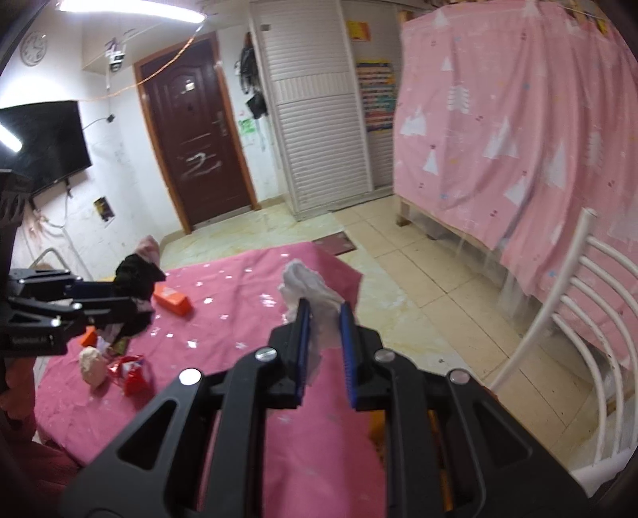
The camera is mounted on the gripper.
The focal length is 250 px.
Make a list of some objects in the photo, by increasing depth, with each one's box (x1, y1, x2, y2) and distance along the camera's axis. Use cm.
1. orange box: [154, 283, 193, 316]; 29.4 cm
2. brown floor mat: [312, 232, 356, 256]; 176.5 cm
3. brown door: [140, 39, 251, 226]; 198.0 cm

